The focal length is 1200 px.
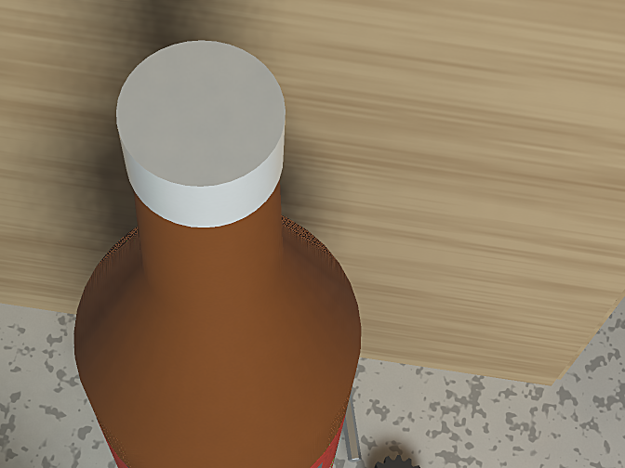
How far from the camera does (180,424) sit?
0.955 feet

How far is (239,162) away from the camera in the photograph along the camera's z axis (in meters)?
0.21

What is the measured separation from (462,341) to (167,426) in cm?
20.8

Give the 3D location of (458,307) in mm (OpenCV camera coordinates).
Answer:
(54, 28, 446)

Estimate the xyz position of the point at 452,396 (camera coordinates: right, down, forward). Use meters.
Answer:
(0.059, 0.069, 0.507)

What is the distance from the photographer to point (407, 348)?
49.5cm

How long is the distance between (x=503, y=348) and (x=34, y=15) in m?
0.25

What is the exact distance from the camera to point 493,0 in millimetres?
275

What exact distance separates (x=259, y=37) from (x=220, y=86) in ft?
0.29

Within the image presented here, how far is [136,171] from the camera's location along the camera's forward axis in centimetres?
21.4

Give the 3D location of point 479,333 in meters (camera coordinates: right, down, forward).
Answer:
(0.065, 0.039, 0.468)

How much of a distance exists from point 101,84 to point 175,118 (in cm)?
12.9

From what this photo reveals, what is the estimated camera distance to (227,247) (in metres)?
0.23

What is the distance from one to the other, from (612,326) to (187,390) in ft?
0.95

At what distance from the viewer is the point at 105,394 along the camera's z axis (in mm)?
301

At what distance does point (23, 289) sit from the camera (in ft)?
1.63

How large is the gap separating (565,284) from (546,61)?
13.7 centimetres

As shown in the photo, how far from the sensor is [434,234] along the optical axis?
39.2 centimetres
